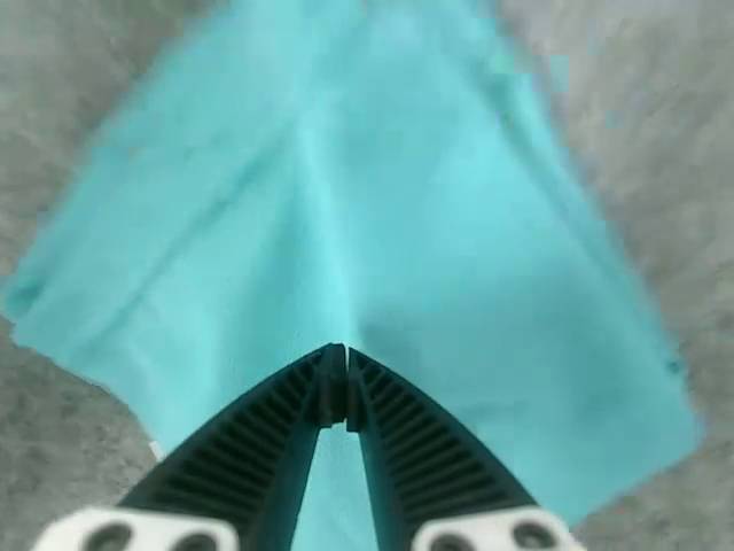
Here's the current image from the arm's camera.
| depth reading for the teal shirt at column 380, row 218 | 6.1 in. |
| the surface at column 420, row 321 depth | 6.4 in. |
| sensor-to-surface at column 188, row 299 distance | 6.2 in. |
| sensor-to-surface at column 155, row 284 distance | 6.2 in. |
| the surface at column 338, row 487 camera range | 6.7 in. |
